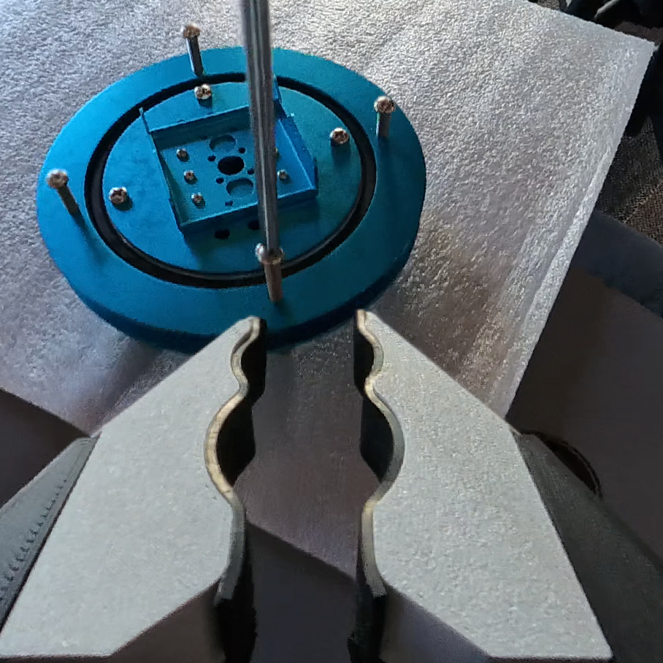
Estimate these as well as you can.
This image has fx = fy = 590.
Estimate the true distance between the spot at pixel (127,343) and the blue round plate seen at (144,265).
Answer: 33 millimeters
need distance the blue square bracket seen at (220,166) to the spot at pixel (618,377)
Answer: 140 millimeters
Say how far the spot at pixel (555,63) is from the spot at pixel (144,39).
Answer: 181 millimeters
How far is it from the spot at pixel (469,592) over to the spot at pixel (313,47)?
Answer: 256 millimeters
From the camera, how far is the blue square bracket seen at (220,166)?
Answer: 183 millimeters
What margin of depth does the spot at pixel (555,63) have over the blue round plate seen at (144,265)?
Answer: 100 millimeters
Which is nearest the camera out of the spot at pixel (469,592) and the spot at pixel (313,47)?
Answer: The spot at pixel (469,592)
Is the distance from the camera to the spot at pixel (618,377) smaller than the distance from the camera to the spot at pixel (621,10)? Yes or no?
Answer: Yes
